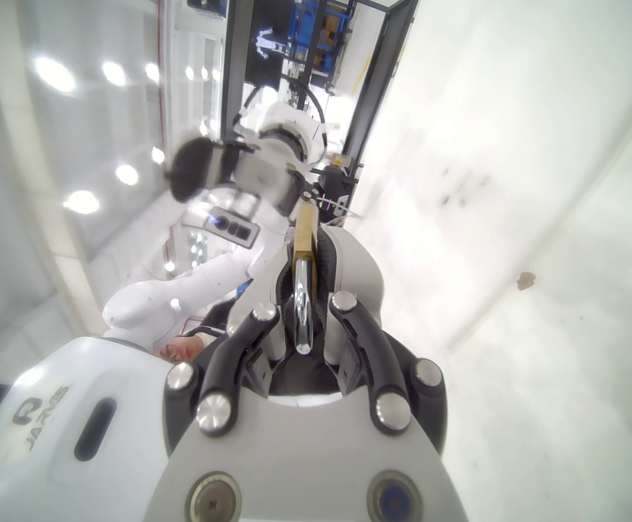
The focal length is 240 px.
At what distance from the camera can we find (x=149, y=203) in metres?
4.520

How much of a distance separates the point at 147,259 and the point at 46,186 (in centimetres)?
192.4

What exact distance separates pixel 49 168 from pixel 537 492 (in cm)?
455.7

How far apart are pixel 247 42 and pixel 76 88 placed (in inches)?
145.76

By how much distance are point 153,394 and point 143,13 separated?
215.58 inches

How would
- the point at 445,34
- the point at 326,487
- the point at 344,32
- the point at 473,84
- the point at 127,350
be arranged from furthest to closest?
1. the point at 344,32
2. the point at 127,350
3. the point at 445,34
4. the point at 473,84
5. the point at 326,487

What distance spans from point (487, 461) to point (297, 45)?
389.2 centimetres

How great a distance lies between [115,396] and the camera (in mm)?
288

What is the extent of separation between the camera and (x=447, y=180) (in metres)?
0.257

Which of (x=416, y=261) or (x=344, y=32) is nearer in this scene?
(x=416, y=261)

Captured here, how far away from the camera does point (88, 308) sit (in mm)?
3783

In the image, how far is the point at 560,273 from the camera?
0.140m

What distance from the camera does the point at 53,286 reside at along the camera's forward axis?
3.454m

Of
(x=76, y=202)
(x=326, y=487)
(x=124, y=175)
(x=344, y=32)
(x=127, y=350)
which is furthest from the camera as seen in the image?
(x=124, y=175)

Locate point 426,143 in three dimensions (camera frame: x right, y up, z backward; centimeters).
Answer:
(15.6, 14.7, -30.8)

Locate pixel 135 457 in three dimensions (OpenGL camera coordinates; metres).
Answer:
(-0.201, -0.236, -0.258)

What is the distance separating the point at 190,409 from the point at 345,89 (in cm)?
348.4

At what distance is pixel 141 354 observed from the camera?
14.31 inches

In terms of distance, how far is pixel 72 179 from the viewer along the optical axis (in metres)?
3.173

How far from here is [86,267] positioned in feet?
11.574

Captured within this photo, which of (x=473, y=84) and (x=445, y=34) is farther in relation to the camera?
(x=445, y=34)

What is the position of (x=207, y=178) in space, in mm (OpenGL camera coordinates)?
(-90, 67, -209)

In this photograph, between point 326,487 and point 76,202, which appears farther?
point 76,202
